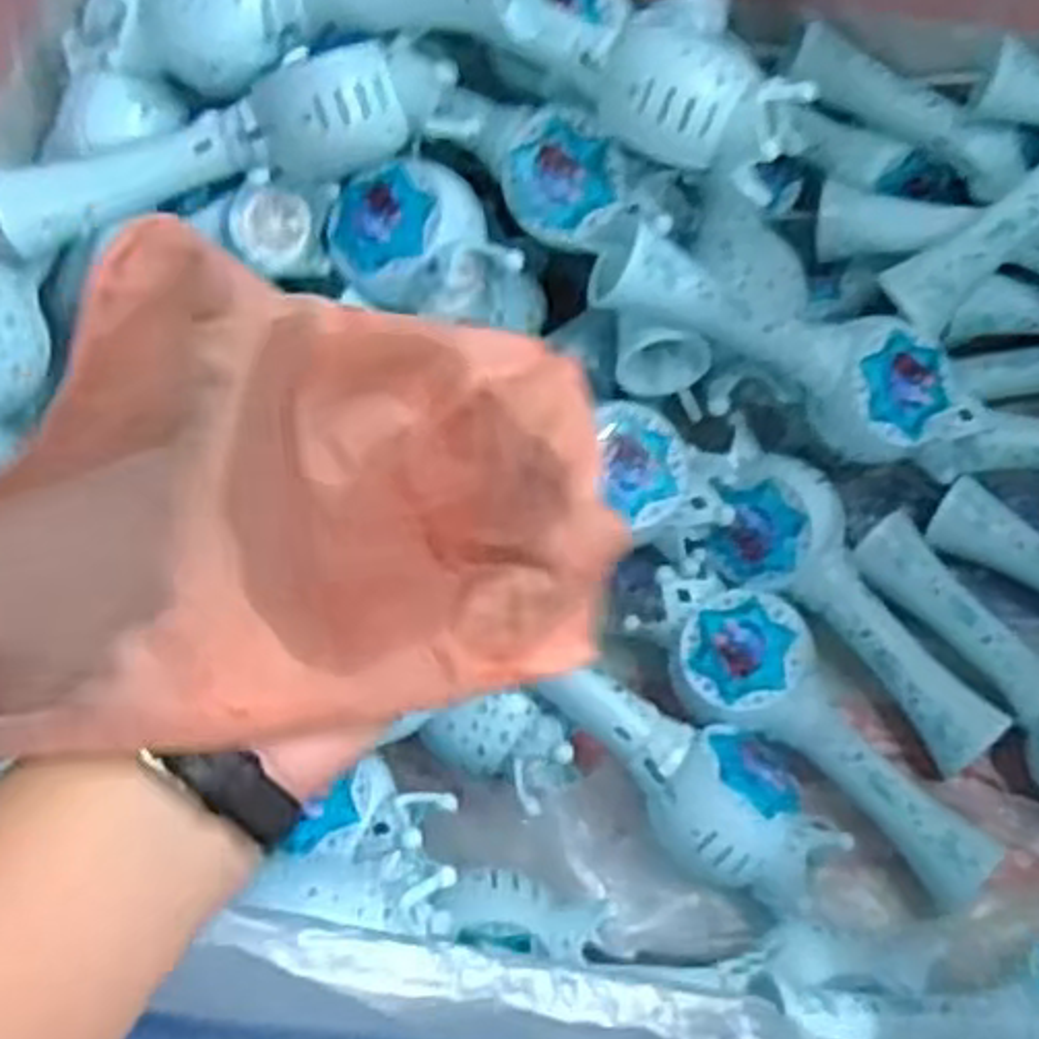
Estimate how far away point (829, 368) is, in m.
0.68
